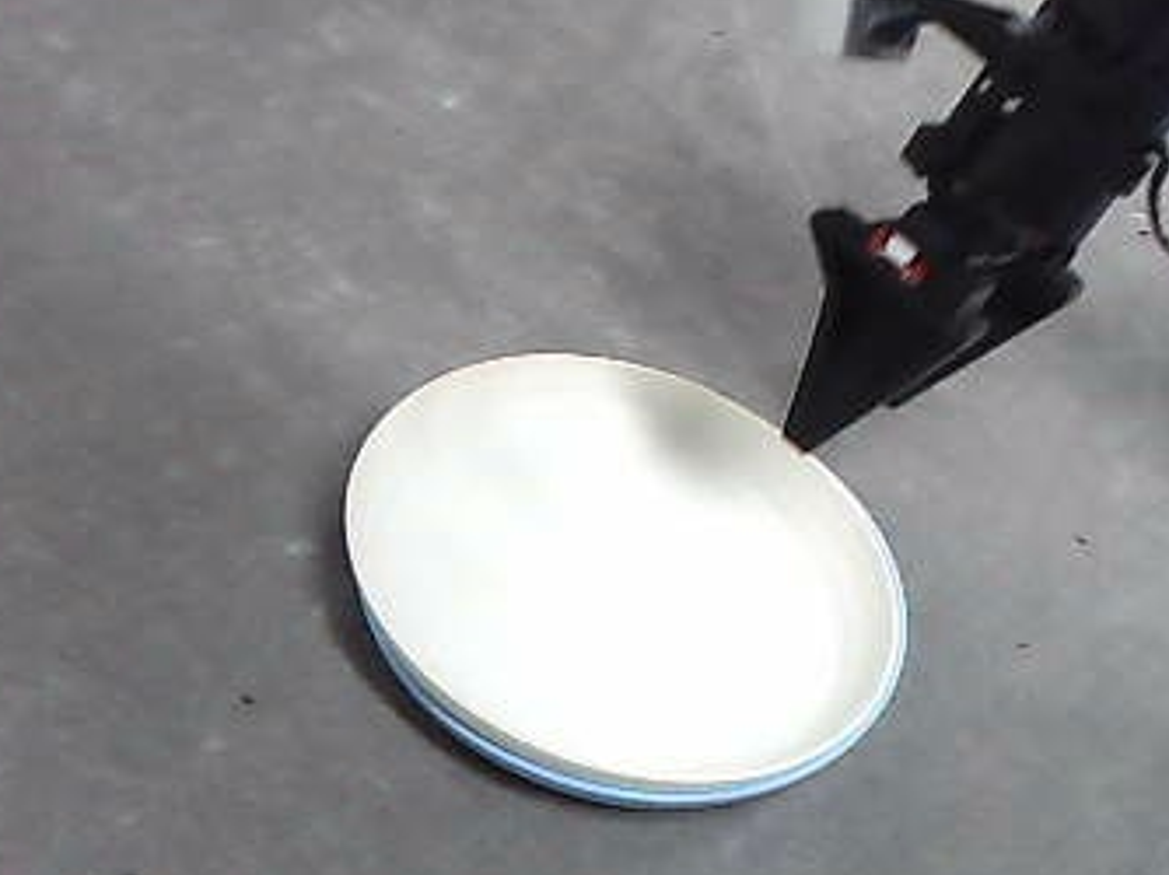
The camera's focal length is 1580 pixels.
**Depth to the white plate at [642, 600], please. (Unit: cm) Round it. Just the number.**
58

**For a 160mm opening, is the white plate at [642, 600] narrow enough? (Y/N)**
N

